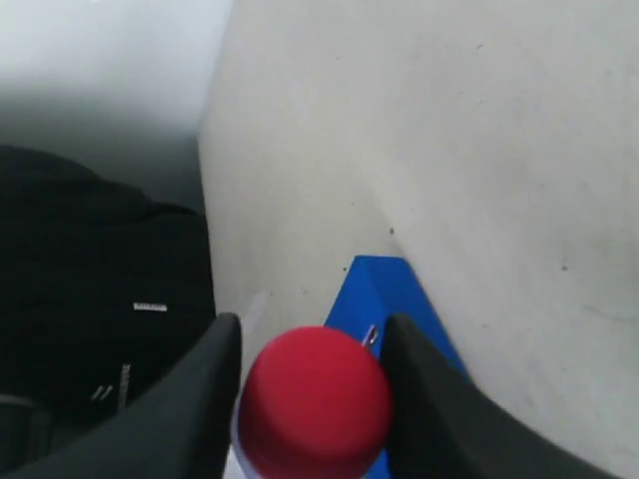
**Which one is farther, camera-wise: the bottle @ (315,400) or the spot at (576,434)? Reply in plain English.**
When the bottle @ (315,400) and the spot at (576,434) are compared by camera distance, the farther is the spot at (576,434).

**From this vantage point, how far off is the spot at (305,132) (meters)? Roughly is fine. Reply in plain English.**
Seen from the camera, the spot at (305,132) lies at a depth of 0.33m.

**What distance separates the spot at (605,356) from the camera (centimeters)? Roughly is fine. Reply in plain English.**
The z-distance from the camera to the spot at (605,356) is 12cm.

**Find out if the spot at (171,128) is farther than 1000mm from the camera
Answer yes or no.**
no

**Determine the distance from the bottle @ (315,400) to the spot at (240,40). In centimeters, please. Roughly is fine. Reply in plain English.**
The distance separating the bottle @ (315,400) and the spot at (240,40) is roughly 53cm.

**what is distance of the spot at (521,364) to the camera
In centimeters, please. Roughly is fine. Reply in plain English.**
Seen from the camera, the spot at (521,364) lies at a depth of 14cm.

